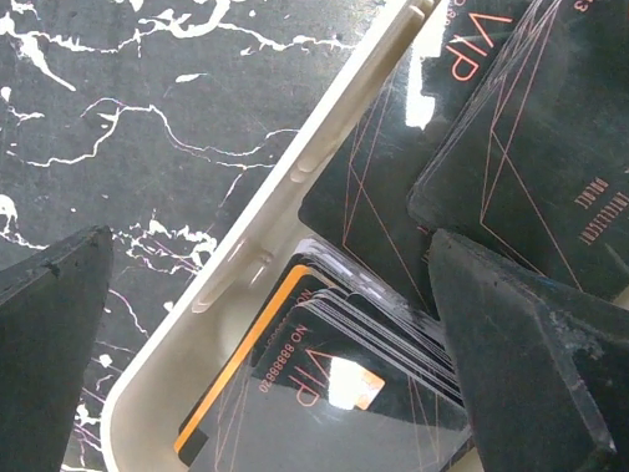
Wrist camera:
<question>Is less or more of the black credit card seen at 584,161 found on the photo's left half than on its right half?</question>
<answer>Less.</answer>
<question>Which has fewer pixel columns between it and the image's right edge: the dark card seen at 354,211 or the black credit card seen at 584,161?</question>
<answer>The black credit card.</answer>
